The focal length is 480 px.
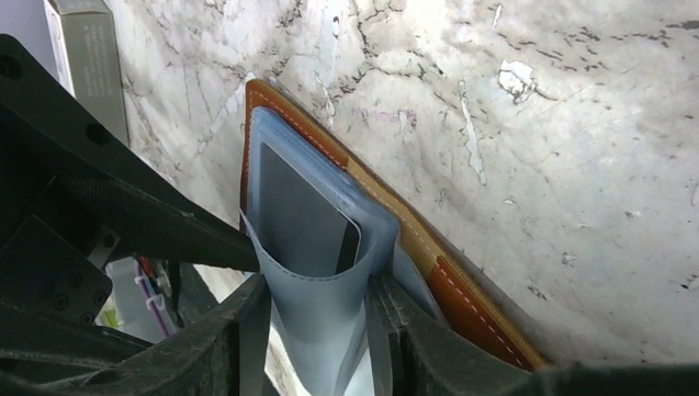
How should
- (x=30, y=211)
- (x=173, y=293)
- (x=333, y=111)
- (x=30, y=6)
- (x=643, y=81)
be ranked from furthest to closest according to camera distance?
(x=30, y=6) → (x=173, y=293) → (x=30, y=211) → (x=333, y=111) → (x=643, y=81)

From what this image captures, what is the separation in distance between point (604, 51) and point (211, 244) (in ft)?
0.459

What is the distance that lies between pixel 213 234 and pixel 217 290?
0.148 m

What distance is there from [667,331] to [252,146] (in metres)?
0.133

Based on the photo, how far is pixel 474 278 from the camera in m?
0.120

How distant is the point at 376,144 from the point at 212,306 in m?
0.244

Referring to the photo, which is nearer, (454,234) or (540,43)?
(540,43)

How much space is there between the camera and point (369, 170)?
0.144 m

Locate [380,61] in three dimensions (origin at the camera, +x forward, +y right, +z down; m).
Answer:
(0.127, 0.008, -0.036)

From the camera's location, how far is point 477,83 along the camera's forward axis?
104 millimetres

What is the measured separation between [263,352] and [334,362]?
3.5 cm

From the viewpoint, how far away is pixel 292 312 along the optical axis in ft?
0.474

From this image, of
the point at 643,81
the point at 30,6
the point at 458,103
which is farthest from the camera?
the point at 30,6

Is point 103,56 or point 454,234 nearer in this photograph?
point 454,234

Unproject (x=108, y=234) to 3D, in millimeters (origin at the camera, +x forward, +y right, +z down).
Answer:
(202, -104, 16)

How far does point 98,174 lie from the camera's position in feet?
0.539

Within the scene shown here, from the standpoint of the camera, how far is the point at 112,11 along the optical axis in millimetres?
330

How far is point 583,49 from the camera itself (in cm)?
8.5

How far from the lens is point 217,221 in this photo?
0.577ft

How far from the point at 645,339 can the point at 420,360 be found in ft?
0.147

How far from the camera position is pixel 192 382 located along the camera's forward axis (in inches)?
2.69

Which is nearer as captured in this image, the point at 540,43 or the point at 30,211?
the point at 540,43

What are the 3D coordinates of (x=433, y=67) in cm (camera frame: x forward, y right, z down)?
(11.3, 2.0, -3.0)
